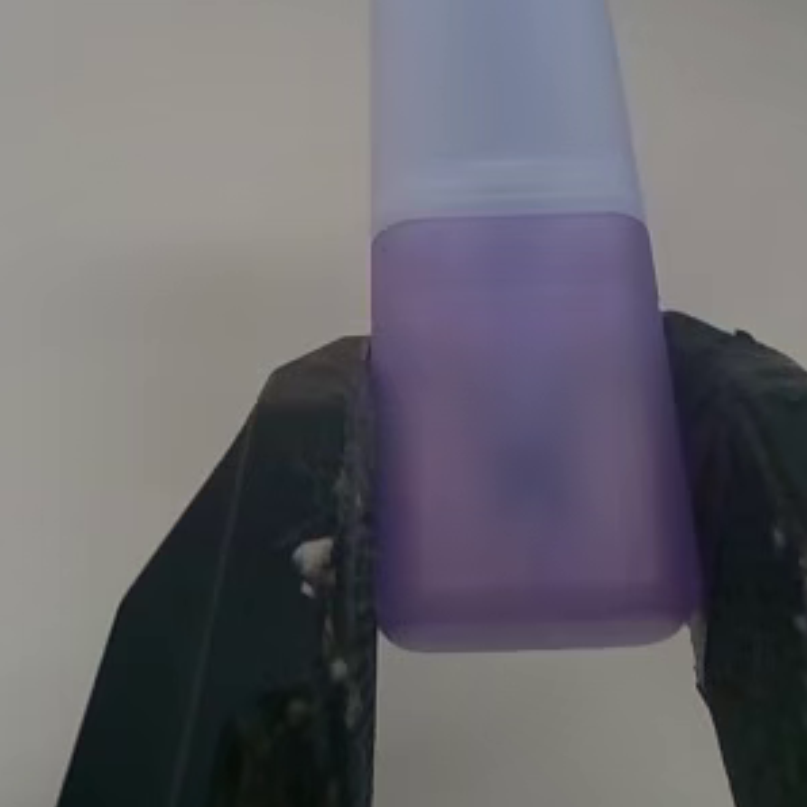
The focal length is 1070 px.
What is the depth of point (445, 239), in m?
0.095
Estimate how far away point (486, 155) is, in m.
0.100
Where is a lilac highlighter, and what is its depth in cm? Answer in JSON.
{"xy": [529, 464], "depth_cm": 8.4}
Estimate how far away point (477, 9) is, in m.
0.111
